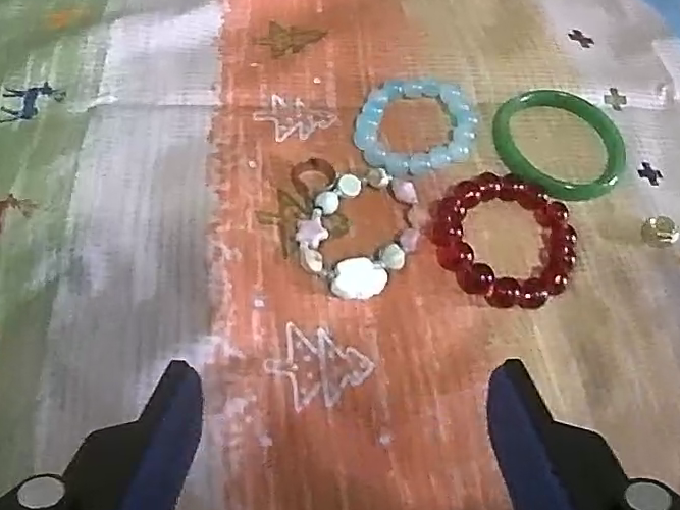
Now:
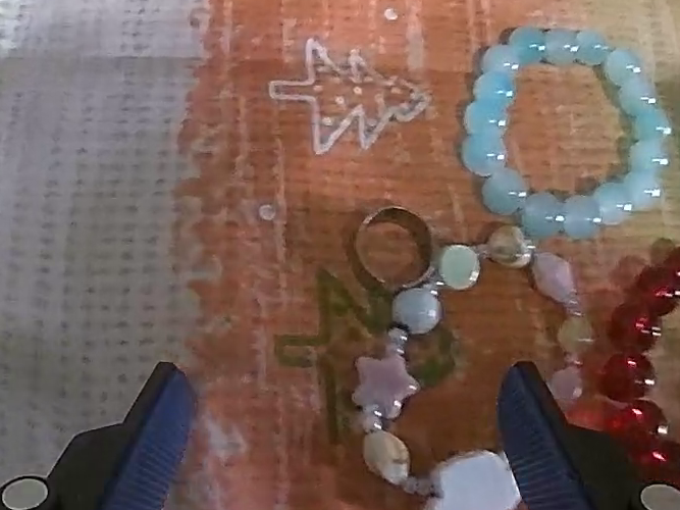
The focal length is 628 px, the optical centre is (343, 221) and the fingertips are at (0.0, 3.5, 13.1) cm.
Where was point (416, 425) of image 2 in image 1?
[327, 250]
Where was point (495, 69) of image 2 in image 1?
[374, 101]
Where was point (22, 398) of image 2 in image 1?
[128, 238]
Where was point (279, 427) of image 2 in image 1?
[258, 248]
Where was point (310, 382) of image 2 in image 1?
[273, 231]
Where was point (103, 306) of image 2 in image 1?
[171, 201]
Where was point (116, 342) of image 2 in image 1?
[177, 214]
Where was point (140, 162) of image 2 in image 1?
[189, 146]
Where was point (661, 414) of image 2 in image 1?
[471, 250]
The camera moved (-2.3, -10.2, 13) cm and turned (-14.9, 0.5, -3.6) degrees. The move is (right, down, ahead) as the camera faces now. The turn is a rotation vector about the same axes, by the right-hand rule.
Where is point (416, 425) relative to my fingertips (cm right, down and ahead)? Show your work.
Same point in image 1: (327, 250)
Lens distortion: small
Without the rotation = (327, 250) rotated by (14.9, -0.5, 3.6) degrees = (324, 83)
Disparity in y = 83 - 425 = -342 px
Pixels from centre = 83 - 221 = -138 px
Depth = (focal length * move down - pixels from centre * move ahead) / disparity = (628 * (-10.2) - (-138) * 13) / (-342) = (-6405.6 - (-1794)) / (-342) = -4611.6 / (-342) = 13.5 cm
Right of the camera ≈ 1.6 cm
Down from the camera ≈ 4.6 cm
From the fingertips = (right, down, depth) - fingertips = (1.6, 4.6, 13.5) - (0.0, 3.5, 13.1) = (1.6, 1.1, 0.4) cm
Is that point where the fingertips would close? maybe
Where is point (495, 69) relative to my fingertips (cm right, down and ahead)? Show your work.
Same point in image 1: (374, 101)
Lens distortion: small
Without the rotation = (374, 101) rotated by (14.9, -0.5, 3.6) degrees = (385, -79)
Disparity in y = -79 - 69 = -148 px
Pixels from centre = -79 - 221 = -300 px
Depth = (focal length * move down - pixels from centre * move ahead) / disparity = (628 * (-10.2) - (-300) * 13) / (-148) = (-6405.6 - (-3900)) / (-148) = -2505.6 / (-148) = 16.9 cm
Right of the camera ≈ 4.3 cm
Down from the camera ≈ -4.3 cm
From the fingertips = (right, down, depth) - fingertips = (4.3, -4.3, 16.9) - (0.0, 3.5, 13.1) = (4.3, -7.8, 3.8) cm
Is that point where the fingertips would close? no
